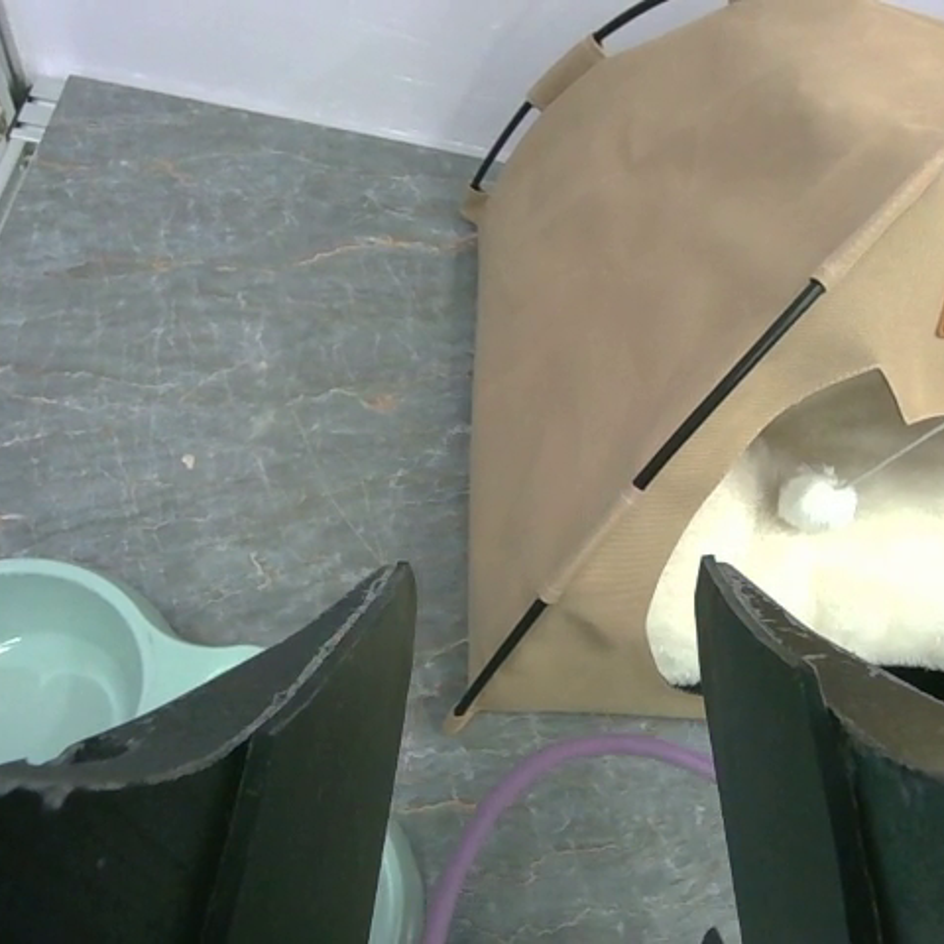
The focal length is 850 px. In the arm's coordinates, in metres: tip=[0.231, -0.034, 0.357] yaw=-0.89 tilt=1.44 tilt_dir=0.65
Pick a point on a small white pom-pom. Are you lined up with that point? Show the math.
Small white pom-pom: pixel (817, 498)
Going straight down, the gripper lands at: (385, 860)
Offset right in the image: about 0.203 m
Offset up in the image: about 0.169 m
Image right, in the arm's axes = (cos(yaw), sin(yaw)) = (cos(-0.89), sin(-0.89)) = (0.629, -0.777)
Image up, in the arm's axes = (-sin(yaw), cos(yaw)) = (0.777, 0.629)
Move = offset right * image right + offset up * image up = 0.203 * (0.629, -0.777) + 0.169 * (0.777, 0.629) = (0.259, -0.051) m
Target = tip + move = (0.231, -0.034) + (0.259, -0.051) = (0.490, -0.085) m
Length of the move = sqrt(0.259^2 + (-0.051)^2) = 0.264 m
Lined up (within 0.02 m)? 0.264 >= 0.02, so no
